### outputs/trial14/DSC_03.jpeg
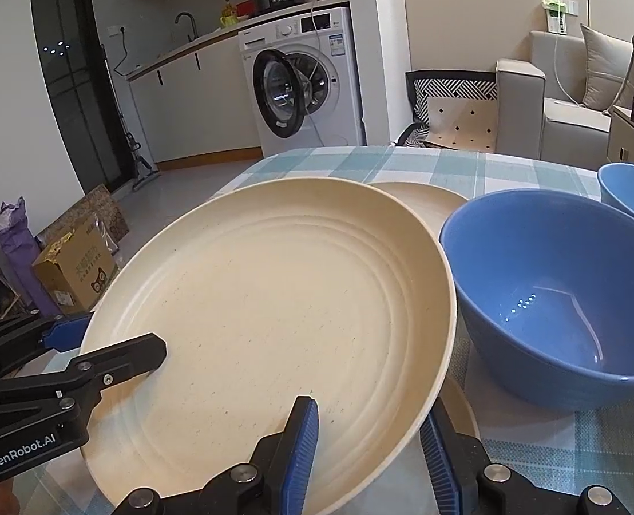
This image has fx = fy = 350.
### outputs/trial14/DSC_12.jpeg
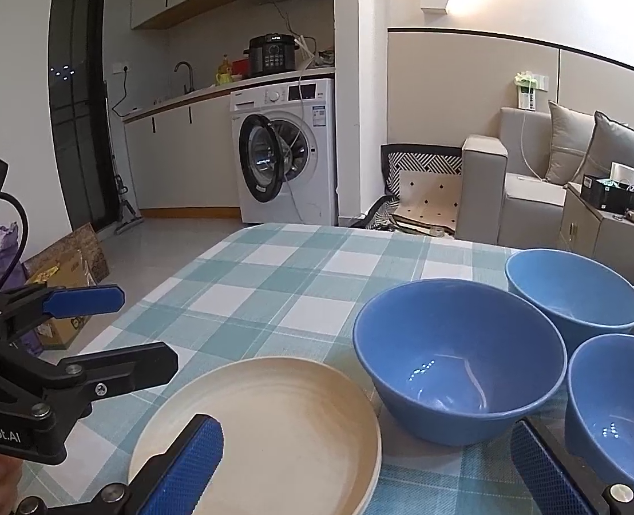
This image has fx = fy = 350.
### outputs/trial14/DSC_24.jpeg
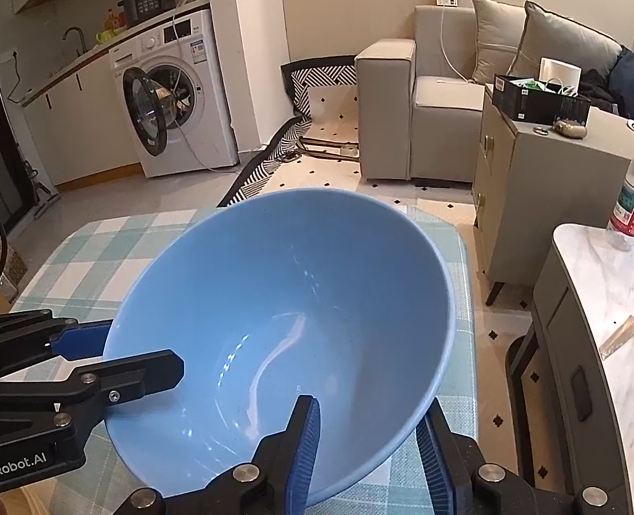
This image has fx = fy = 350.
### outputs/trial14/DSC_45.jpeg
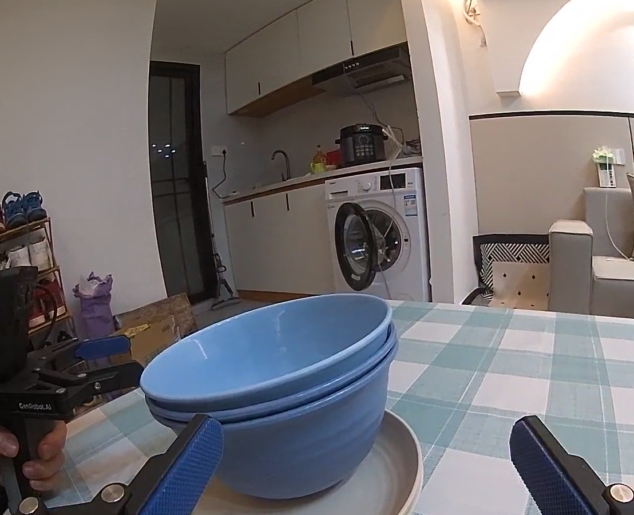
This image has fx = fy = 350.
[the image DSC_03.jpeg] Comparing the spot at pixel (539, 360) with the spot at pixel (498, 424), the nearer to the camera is the spot at pixel (539, 360).
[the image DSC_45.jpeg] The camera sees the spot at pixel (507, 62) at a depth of 172.3 centimeters.
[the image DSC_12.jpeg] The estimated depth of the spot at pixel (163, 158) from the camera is 236.8 centimeters.
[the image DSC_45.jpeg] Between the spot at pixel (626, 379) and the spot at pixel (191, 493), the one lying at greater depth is the spot at pixel (626, 379).
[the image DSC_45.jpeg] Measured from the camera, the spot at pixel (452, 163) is 171.5 centimeters away.
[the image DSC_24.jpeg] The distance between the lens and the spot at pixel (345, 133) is 184.3 centimeters.
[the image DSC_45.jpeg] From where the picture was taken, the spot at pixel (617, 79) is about 130.3 centimeters away.
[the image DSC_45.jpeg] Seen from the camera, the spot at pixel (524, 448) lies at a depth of 7.9 centimeters.
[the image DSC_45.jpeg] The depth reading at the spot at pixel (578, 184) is 159.9 centimeters.
